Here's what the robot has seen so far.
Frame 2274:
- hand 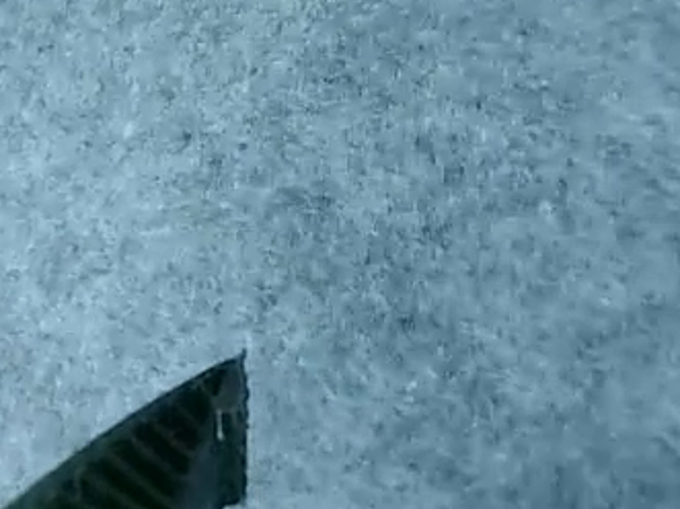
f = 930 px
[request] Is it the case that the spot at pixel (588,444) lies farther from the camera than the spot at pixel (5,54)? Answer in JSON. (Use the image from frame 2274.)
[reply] {"answer": false}
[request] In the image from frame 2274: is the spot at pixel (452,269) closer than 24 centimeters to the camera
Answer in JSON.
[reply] {"answer": true}
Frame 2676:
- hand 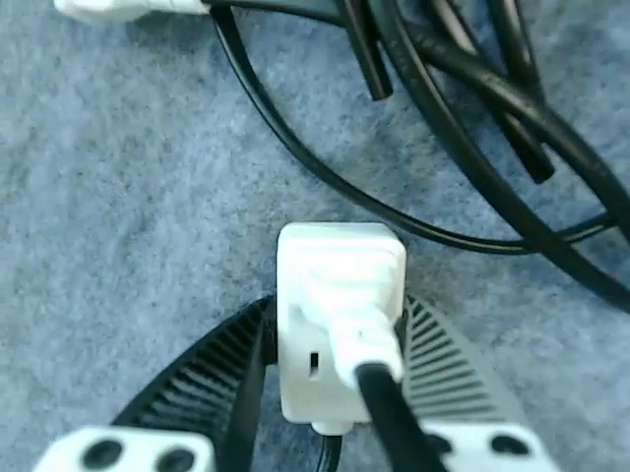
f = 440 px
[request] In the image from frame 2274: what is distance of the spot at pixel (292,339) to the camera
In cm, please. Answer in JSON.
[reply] {"answer_cm": 16.9}
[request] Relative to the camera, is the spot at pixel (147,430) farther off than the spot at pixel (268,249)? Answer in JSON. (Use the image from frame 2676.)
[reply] {"answer": false}
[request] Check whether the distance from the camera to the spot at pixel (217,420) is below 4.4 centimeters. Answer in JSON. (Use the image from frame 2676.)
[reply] {"answer": false}
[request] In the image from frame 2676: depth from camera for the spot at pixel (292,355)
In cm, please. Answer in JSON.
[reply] {"answer_cm": 11.5}
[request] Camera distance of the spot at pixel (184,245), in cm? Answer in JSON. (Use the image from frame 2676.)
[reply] {"answer_cm": 13.3}
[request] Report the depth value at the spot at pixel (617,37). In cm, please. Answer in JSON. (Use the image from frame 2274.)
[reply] {"answer_cm": 15.9}
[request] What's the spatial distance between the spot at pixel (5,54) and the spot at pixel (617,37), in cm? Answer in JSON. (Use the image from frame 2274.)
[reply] {"answer_cm": 13.9}
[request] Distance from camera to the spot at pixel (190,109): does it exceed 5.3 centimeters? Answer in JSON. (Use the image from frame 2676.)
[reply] {"answer": true}
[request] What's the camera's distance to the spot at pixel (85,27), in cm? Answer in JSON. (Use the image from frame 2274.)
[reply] {"answer_cm": 20.8}
